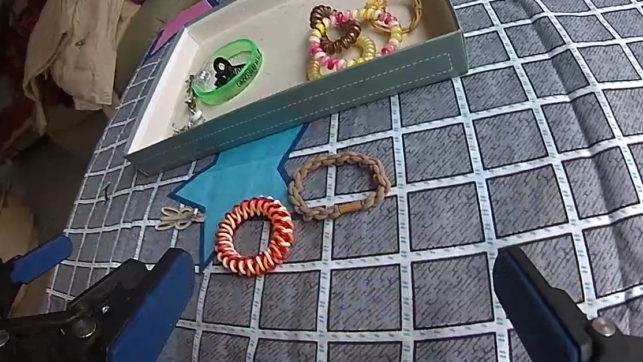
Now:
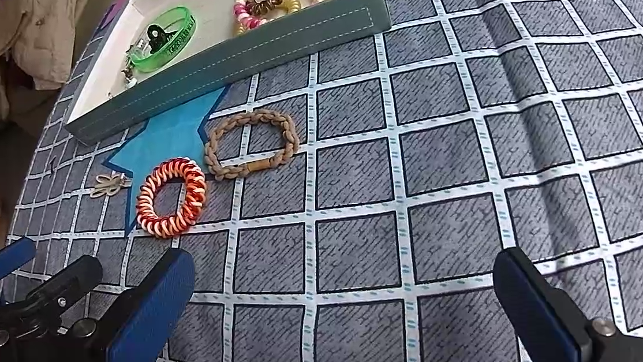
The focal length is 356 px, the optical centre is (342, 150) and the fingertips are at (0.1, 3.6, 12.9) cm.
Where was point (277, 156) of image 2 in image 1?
[369, 199]
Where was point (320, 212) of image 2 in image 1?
[414, 254]
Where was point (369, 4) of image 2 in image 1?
[450, 50]
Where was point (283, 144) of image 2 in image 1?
[373, 187]
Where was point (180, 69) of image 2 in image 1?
[255, 107]
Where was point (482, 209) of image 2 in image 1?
[564, 249]
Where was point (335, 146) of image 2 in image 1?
[425, 189]
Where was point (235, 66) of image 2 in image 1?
[313, 105]
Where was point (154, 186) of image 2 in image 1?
[234, 223]
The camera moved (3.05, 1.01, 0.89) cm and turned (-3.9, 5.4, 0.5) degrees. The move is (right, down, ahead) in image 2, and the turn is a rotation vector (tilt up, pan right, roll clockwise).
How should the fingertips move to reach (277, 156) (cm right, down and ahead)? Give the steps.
Match in image 1: (369, 199)
Lens distortion: small
Without the rotation = (369, 199) rotated by (3.9, -5.4, -0.5) degrees = (336, 174)
Shift in x = 336 - 277 = 59 px
Pixels from centre = 336 - 342 = -6 px
Depth = (focal length · move right - pixels from centre · move ahead) / shift = (356 · 3.05 - (-6) · 0.89) / 59 = (1085.8 - (-5.34)) / 59 = 1091.14 / 59 = 18.5 cm
Right of the camera = (x - centre x) · depth / focal length = (277 - 342) · 18.5 / 356 = -3.4 cm
Down from the camera = (y - centre y) · depth / focal length = (156 - 150) · 18.5 / 356 = 0.3 cm
From the fingertips = (right, down, depth) - fingertips = (-3.4, 0.3, 18.5) - (0.1, 3.6, 12.9) = (-3.5, -3.3, 5.6) cm
Between the fingers? no
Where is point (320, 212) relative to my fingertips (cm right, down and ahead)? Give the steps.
Match in image 1: (414, 254)
Lens distortion: too large to triangulate
Estimated depth ≈ 16.5 cm
Right of the camera = (x - centre x) · depth / focal length = (320 - 342) · 16.5 / 356 = -1.0 cm
Down from the camera = (y - centre y) · depth / focal length = (212 - 150) · 16.5 / 356 = 2.9 cm
From the fingertips = (right, down, depth) - fingertips = (-1.0, 2.9, 16.5) - (0.1, 3.6, 12.9) = (-1.1, -0.7, 3.6) cm
Between the fingers? no
